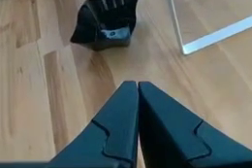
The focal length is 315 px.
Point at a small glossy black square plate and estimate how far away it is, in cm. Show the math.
Position in the image: (107, 21)
Endpoints: (77, 18), (135, 24)
Size in the image = sqrt((135 - 77)**2 + (24 - 18)**2) = 58 px
True size ~ 8.2 cm
Distance = focal length * true size / size in the image = 315 * 8.2 / 58 = 44.5 cm
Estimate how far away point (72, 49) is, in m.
0.460
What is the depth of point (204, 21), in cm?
41.4
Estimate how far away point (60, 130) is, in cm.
37.1
